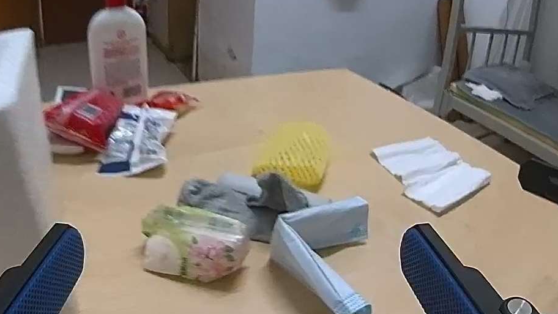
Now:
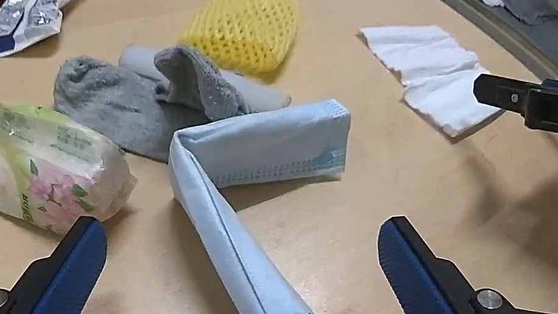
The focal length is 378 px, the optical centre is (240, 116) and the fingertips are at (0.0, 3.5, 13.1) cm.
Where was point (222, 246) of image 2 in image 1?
[312, 267]
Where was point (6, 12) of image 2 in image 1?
[115, 142]
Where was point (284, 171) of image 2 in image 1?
[334, 239]
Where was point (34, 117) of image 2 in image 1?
[188, 212]
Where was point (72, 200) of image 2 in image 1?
[222, 255]
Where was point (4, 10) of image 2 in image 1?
[113, 141]
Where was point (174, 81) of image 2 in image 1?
[267, 191]
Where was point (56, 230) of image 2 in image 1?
[203, 279]
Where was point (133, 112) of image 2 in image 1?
[235, 213]
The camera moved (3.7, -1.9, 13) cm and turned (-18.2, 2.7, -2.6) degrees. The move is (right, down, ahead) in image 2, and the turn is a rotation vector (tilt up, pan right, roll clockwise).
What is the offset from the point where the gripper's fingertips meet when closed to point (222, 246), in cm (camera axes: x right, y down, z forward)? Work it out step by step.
In image 1: (312, 267)
Lens distortion: too large to triangulate
Estimated depth ≈ 11.4 cm
Right of the camera ≈ -0.6 cm
Down from the camera ≈ 4.1 cm
Offset = (right, down, depth) - fingertips = (-0.6, 4.1, 11.4) - (0.0, 3.5, 13.1) = (-0.6, 0.6, -1.7) cm
Would closing now pinch that exact spot? yes
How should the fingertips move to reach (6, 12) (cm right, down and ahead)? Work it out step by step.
In image 1: (115, 142)
Lens distortion: too large to triangulate
Estimated depth ≈ 26.1 cm
Right of the camera ≈ -19.5 cm
Down from the camera ≈ -8.6 cm
Offset = (right, down, depth) - fingertips = (-19.5, -8.6, 26.1) - (0.0, 3.5, 13.1) = (-19.5, -12.1, 13.0) cm
Would closing now pinch that exact spot? no
